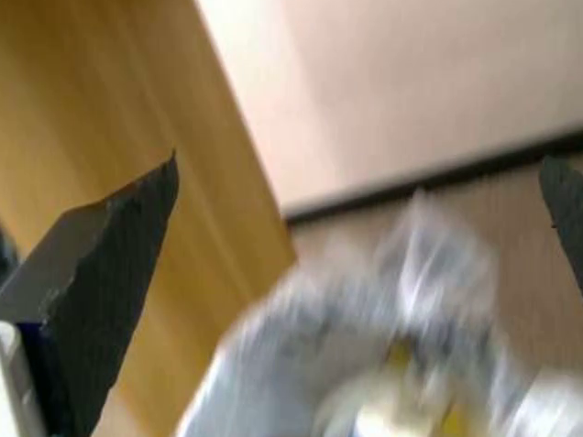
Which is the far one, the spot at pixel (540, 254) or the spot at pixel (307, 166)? The spot at pixel (307, 166)
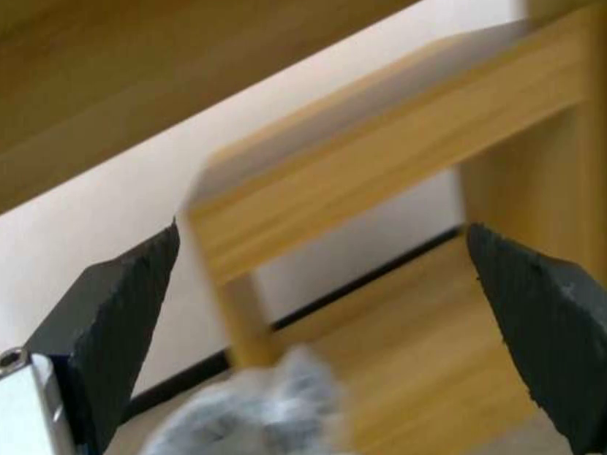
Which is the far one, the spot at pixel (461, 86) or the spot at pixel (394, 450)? The spot at pixel (394, 450)
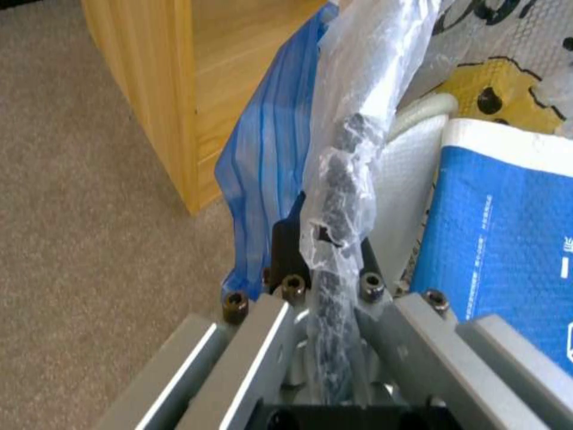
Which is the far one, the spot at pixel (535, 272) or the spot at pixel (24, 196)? The spot at pixel (24, 196)
